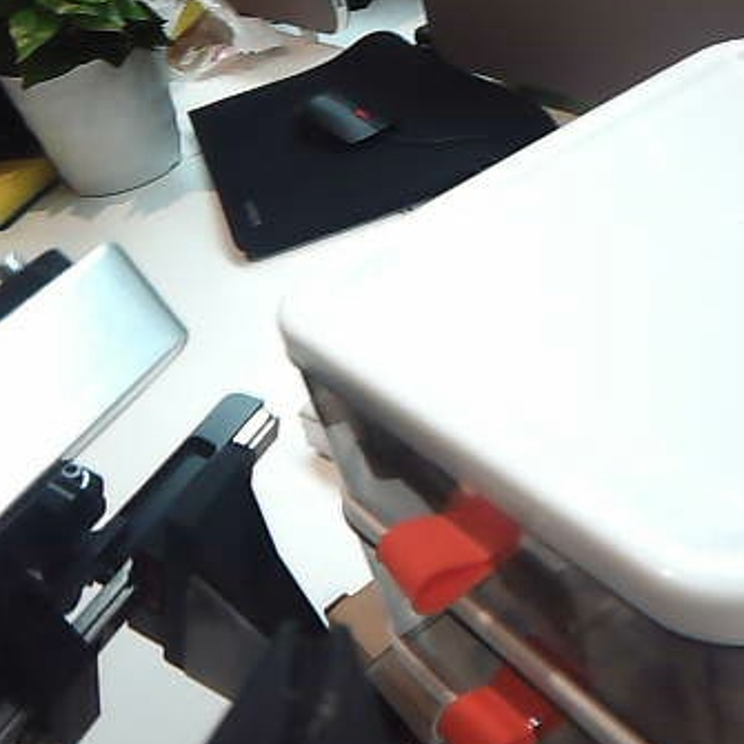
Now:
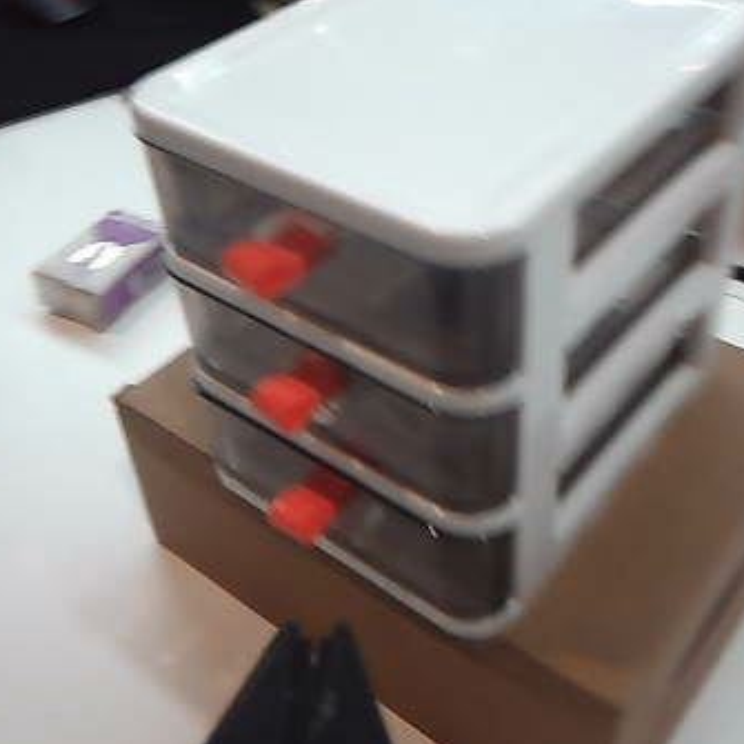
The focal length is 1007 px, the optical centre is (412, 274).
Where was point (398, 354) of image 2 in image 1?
[630, 721]
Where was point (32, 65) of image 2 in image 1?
[323, 189]
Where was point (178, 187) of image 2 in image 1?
[342, 425]
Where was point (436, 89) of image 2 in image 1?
[700, 296]
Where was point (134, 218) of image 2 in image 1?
hidden
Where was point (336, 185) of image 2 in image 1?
[528, 466]
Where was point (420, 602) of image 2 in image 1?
out of view
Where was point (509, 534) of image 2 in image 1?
out of view
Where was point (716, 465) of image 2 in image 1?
out of view
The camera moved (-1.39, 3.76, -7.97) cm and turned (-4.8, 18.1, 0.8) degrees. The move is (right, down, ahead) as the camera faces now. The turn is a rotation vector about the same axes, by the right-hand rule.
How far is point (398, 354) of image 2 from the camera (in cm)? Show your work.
Match in image 1: (630, 721)
Lens distortion: small
Without the rotation = (630, 721) rotated by (4.8, -18.1, -0.8) degrees = (312, 615)
Shift in y = 615 - 354 = 261 px
Pixels from centre = 615 - 274 = 341 px
Depth = (focal length * move down - pixels from centre * move ahead) / shift = (1007 * 3.76 - 341 * (-7.97)) / 261 = (3786.32 - (-2717.77)) / 261 = 6504.09 / 261 = 24.9 cm
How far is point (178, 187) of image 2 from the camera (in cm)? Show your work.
Match in image 1: (342, 425)
Lens distortion: small
Without the rotation = (342, 425) rotated by (4.8, -18.1, -0.8) degrees = (8, 350)
Shift in x = 8 - 178 = -170 px
Pixels from centre = 8 - 412 = -404 px
Depth = (focal length * move right - pixels from centre * move ahead) / shift = (1007 * (-1.39) - (-404) * (-7.97)) / (-170) = (-1399.73 - 3219.88) / (-170) = -4619.61 / (-170) = 27.2 cm
